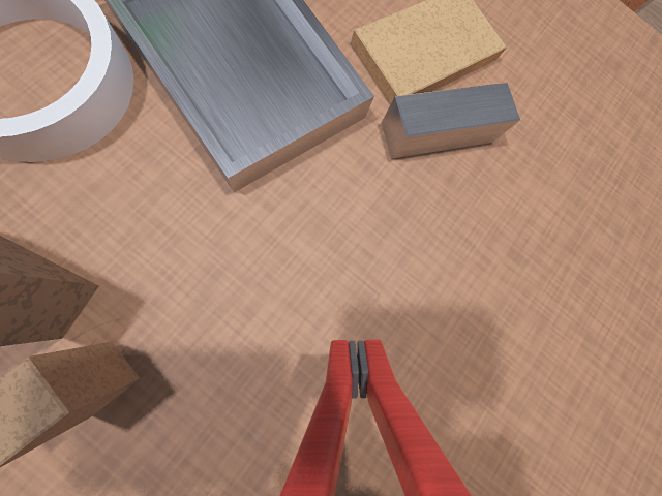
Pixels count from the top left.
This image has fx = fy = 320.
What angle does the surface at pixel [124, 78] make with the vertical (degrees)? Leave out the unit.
0

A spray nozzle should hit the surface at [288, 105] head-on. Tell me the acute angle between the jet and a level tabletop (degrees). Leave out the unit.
90

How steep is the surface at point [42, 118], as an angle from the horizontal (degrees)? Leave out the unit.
0

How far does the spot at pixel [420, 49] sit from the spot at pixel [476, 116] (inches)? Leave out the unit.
2

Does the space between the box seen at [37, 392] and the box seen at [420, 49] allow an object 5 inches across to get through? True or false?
True

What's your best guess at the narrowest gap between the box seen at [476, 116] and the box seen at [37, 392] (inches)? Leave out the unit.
7

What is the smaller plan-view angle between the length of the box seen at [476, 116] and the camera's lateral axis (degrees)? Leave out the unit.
13

